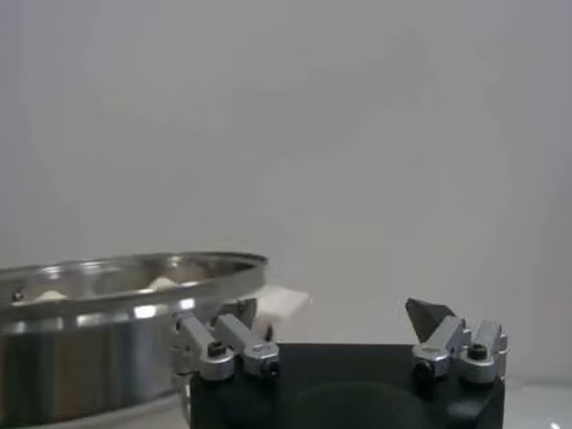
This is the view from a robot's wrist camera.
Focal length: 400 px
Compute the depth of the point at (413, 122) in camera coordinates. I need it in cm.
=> Roughly 57.5 centimetres from the viewpoint.
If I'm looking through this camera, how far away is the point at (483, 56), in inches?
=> It's 20.9 inches away.
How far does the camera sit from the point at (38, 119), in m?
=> It's 0.691 metres away.
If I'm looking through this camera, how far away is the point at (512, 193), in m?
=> Maybe 0.550 metres.
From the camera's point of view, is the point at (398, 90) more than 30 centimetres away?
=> Yep.
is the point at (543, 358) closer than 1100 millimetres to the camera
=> Yep.
